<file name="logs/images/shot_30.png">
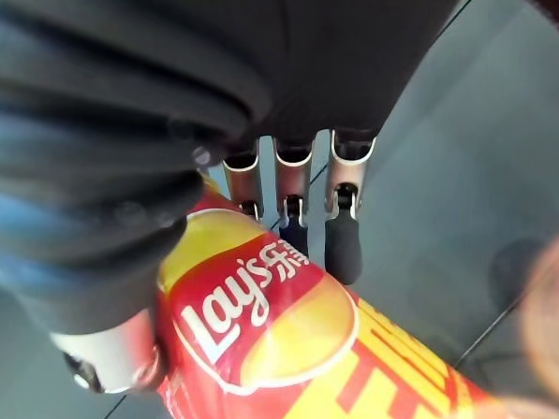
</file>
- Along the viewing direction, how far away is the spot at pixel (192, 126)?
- Around 62 mm.
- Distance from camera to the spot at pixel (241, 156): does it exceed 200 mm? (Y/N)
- N.
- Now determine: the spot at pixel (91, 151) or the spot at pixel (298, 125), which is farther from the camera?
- The spot at pixel (298, 125).
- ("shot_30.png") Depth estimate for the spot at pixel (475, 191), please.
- Around 302 mm.
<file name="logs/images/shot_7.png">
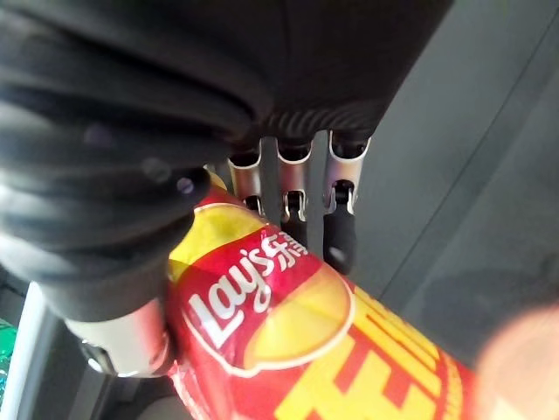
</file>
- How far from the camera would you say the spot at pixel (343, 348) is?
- Around 81 mm.
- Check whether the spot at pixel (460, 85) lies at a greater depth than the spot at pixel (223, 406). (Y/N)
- Y.
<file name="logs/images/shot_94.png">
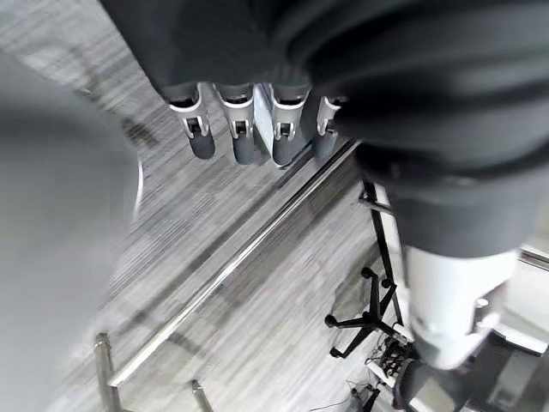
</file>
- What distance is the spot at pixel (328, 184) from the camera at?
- Around 998 mm.
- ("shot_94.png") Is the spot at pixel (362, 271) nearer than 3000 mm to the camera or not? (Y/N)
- Y.
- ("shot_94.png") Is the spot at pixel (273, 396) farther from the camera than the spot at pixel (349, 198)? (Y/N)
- Y.
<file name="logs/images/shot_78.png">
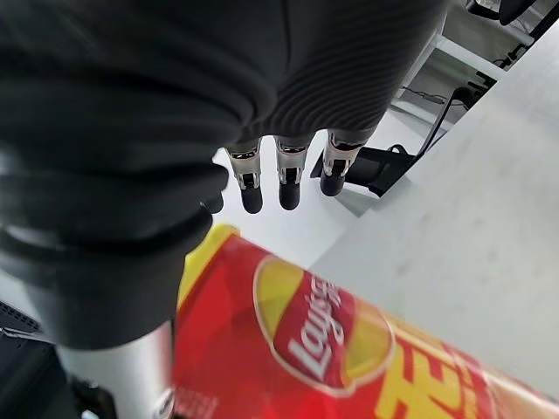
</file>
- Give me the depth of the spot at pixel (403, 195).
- Around 557 mm.
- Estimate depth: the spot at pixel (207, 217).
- Around 73 mm.
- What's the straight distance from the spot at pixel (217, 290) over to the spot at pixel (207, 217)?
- Around 56 mm.
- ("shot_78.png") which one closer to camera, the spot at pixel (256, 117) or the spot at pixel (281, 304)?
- The spot at pixel (256, 117).
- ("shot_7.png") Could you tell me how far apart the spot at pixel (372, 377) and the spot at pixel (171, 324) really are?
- Around 63 mm.
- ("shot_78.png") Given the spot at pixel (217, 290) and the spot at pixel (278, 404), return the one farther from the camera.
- The spot at pixel (217, 290).
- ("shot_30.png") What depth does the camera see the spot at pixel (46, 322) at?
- Around 63 mm.
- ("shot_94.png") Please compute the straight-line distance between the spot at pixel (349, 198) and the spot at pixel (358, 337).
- Around 788 mm.
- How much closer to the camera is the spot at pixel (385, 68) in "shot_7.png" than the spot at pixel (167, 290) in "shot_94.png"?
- 683 mm.
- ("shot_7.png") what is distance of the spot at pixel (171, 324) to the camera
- Around 89 mm.
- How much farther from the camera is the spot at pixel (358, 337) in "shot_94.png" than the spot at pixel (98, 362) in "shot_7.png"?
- 1346 mm.
